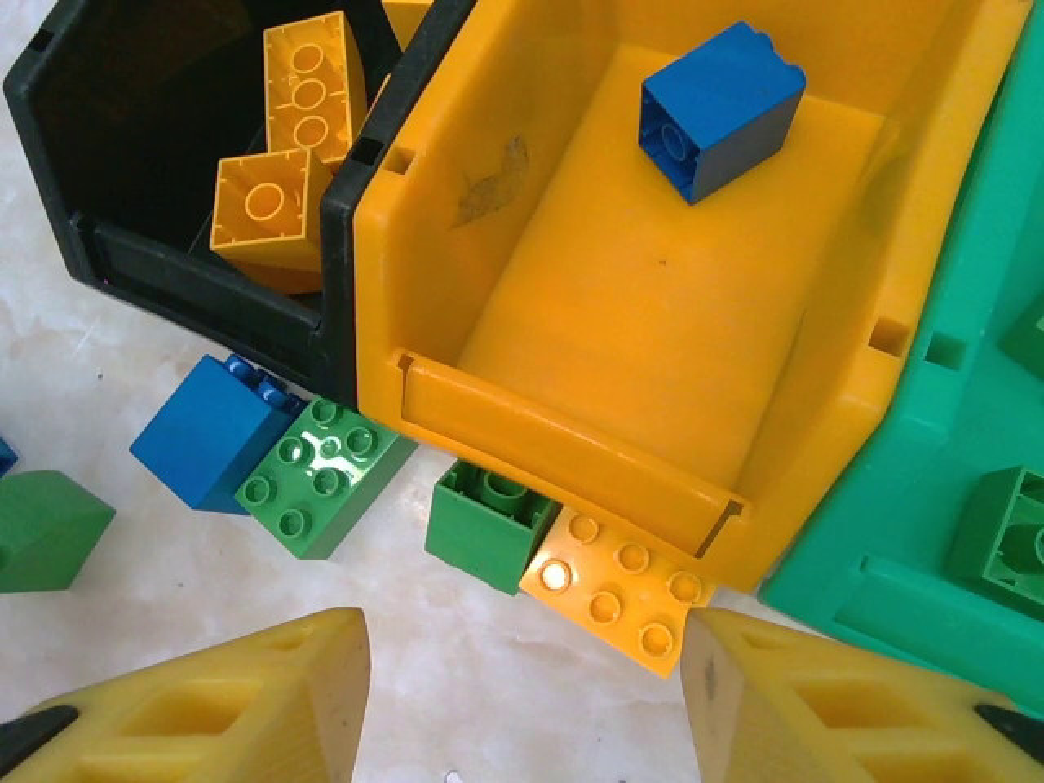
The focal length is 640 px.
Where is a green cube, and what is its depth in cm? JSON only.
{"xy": [491, 522], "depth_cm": 17.8}
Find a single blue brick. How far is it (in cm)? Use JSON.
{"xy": [721, 106], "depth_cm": 19.2}
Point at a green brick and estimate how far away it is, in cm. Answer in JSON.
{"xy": [318, 473], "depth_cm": 19.7}
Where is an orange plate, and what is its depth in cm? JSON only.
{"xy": [628, 594], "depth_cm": 17.7}
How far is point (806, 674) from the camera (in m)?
0.07
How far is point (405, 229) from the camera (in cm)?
15.5
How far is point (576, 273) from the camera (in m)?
0.22
